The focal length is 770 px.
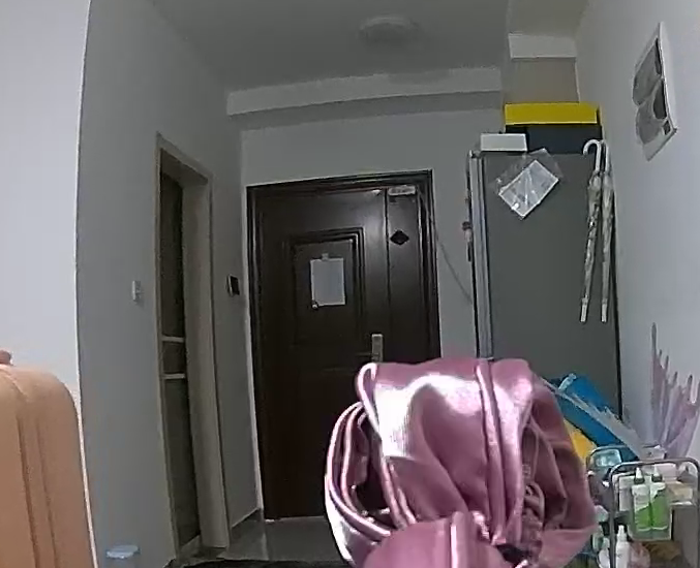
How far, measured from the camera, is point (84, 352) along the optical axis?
9.029 feet

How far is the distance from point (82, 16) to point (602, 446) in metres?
2.527

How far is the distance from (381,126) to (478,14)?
48.00 inches

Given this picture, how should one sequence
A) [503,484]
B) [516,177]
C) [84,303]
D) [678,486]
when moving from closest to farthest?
[503,484] → [678,486] → [84,303] → [516,177]

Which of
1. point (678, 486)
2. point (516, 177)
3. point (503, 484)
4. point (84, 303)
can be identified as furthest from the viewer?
point (516, 177)

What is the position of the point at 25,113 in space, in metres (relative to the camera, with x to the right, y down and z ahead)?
(-1.288, -0.714, 2.816)

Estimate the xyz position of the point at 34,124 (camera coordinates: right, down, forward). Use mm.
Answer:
(-1237, -661, 2805)

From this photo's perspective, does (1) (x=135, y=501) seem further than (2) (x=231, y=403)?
No

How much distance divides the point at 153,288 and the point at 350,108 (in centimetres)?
191.9

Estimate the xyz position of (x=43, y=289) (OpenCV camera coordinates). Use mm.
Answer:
(-1146, -18, 2730)

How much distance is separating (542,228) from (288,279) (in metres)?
2.243

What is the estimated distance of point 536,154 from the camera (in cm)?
301.2

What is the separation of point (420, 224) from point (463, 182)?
0.382m

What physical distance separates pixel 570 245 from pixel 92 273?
1.860 metres

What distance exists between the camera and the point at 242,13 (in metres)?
3.726

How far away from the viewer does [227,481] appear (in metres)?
4.146

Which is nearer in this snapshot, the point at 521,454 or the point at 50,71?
the point at 521,454

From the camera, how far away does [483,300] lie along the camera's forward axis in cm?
297.9

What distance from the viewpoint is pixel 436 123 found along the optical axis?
4823 mm

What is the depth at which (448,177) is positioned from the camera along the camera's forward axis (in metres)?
4.819

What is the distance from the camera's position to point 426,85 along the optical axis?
4584 mm

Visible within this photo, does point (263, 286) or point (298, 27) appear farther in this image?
point (263, 286)

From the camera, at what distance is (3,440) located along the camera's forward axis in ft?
1.453
